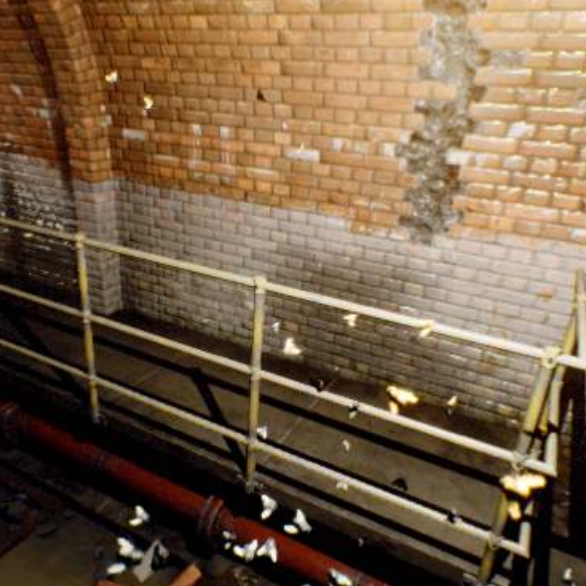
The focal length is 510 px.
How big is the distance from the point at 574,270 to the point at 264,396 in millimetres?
2216

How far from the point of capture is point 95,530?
3.72 m

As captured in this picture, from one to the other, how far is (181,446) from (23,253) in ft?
11.7

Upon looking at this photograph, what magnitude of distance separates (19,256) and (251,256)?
9.97 ft

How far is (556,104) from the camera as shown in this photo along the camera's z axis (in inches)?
114

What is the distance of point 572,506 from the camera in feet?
11.6

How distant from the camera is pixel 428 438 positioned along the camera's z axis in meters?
3.50

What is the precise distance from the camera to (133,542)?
358 cm

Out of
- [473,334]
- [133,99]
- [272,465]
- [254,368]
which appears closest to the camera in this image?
[473,334]

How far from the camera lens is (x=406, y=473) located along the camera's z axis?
10.3ft

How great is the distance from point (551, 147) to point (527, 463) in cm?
181

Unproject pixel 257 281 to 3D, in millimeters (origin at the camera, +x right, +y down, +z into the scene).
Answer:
(-179, -53, 2520)

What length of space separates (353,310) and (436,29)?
1765 millimetres

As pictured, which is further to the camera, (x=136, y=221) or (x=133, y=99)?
(x=136, y=221)

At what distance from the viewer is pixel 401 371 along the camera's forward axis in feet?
12.8

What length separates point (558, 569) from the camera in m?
3.36

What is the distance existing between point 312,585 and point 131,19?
4.14 m

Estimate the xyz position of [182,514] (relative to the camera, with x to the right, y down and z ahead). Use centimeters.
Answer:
(-76, 151, 341)

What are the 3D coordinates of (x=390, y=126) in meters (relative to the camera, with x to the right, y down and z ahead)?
(0.62, -1.07, 3.35)

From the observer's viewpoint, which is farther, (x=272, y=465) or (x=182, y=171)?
(x=182, y=171)

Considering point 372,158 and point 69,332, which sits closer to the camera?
point 372,158

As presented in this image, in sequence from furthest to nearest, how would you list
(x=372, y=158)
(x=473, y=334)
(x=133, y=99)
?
(x=133, y=99) → (x=372, y=158) → (x=473, y=334)

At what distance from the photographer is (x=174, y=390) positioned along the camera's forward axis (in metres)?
3.79
